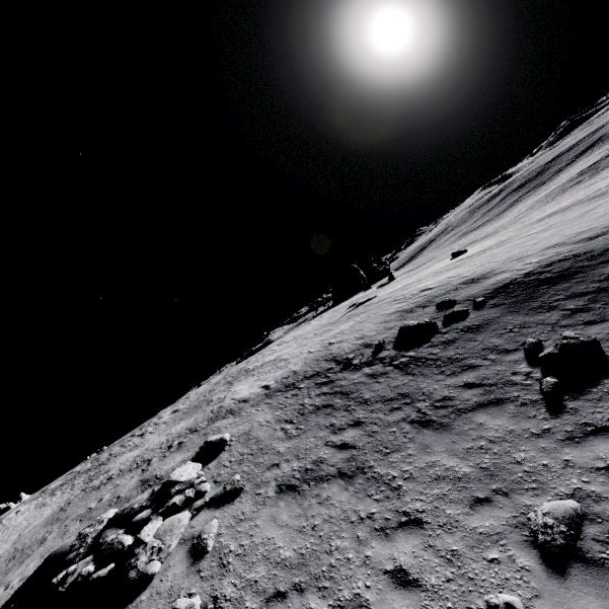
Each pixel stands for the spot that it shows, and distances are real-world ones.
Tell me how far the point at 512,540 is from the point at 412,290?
1960cm

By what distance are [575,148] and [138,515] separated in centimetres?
9691

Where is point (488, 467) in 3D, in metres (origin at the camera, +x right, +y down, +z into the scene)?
(3.84, 3.42, 6.83)

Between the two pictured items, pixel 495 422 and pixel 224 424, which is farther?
pixel 224 424

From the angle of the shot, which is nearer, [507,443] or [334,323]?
[507,443]

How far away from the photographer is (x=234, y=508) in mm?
9052

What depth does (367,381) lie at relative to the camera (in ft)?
42.8

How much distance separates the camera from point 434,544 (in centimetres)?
582

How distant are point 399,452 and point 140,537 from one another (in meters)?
7.37

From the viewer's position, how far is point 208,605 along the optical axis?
651cm

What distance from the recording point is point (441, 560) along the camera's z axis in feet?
18.1

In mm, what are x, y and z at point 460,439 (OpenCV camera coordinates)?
(3777, 3281, 7927)

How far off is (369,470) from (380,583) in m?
2.77

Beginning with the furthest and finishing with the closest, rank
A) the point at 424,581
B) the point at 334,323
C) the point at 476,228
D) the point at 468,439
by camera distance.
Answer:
the point at 476,228 > the point at 334,323 > the point at 468,439 > the point at 424,581

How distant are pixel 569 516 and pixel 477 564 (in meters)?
1.67

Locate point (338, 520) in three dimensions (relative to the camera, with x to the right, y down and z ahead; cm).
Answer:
(76, 478, 722)

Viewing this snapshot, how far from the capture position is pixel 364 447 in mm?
9232

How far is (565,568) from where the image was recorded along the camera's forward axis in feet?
15.4

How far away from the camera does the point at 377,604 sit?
17.4ft

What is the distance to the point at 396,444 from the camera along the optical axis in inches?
345

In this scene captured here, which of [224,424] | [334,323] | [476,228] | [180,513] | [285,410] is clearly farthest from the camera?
[476,228]

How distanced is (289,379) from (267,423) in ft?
15.4

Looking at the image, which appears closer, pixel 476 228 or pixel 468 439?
pixel 468 439
